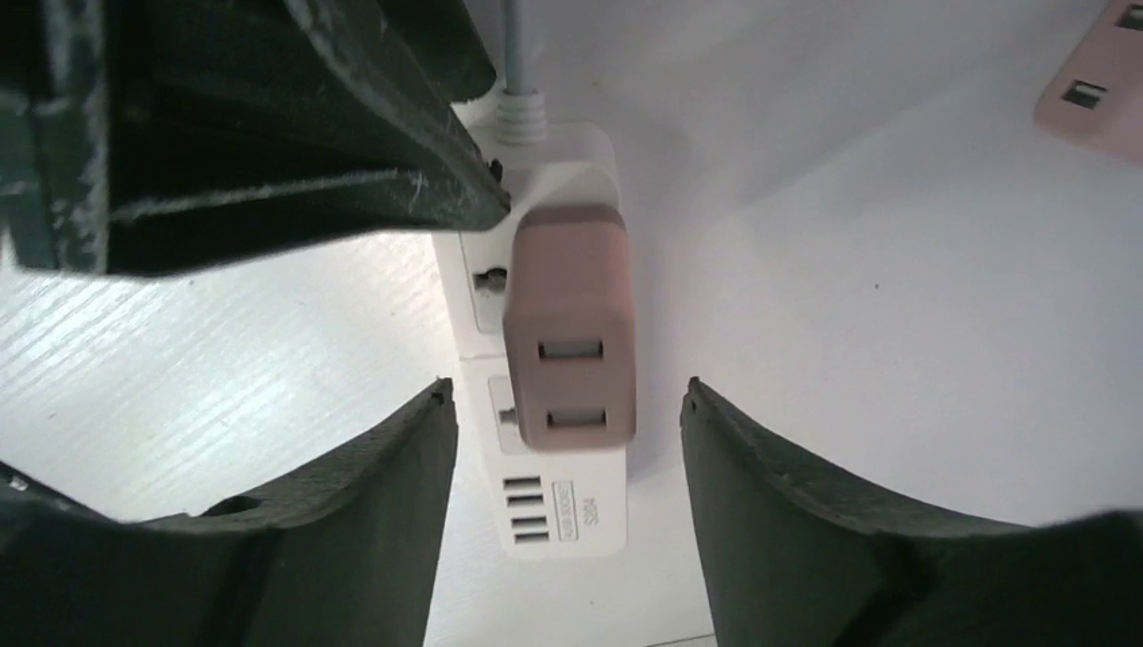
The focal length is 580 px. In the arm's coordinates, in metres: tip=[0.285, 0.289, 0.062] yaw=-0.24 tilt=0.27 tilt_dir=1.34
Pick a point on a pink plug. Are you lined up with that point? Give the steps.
Pink plug: at (573, 329)
Spot straight below the gripper: (571, 286)
Gap right in the picture ≈ 0.000 m
Gap up in the picture ≈ 0.037 m, ignoring height (the point only appears below the landing spot because of the viewpoint)
Picture right, in the arm's axes = (cos(yaw), sin(yaw)) = (cos(-0.24), sin(-0.24)) = (0.971, -0.238)
Picture up, in the arm's axes = (-sin(yaw), cos(yaw)) = (0.238, 0.971)
Move = gap right * picture right + gap up * picture up = 0.000 * (0.971, -0.238) + 0.037 * (0.238, 0.971) = (0.009, 0.036) m
Target = tip + move = (0.285, 0.289) + (0.009, 0.036) = (0.294, 0.325) m
Distance to move = sqrt(0.009^2 + 0.036^2) = 0.037 m
Lined up (within 0.02 m)? 0.037 >= 0.02, so no
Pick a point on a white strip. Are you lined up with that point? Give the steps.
White strip: at (566, 520)
Spot straight below the gripper: (571, 286)
Gap right in the picture ≈ -0.001 m
Gap up in the picture ≈ -0.081 m
Picture right, in the arm's axes = (cos(yaw), sin(yaw)) = (cos(-0.24), sin(-0.24)) = (0.971, -0.238)
Picture up, in the arm's axes = (-sin(yaw), cos(yaw)) = (0.238, 0.971)
Move = gap right * picture right + gap up * picture up = -0.001 * (0.971, -0.238) + (-0.081) * (0.238, 0.971) = (-0.020, -0.078) m
Target = tip + move = (0.285, 0.289) + (-0.020, -0.078) = (0.265, 0.211) m
Distance to move = sqrt((-0.020)^2 + (-0.078)^2) = 0.081 m
Lined up (within 0.02 m)? 0.081 >= 0.02, so no
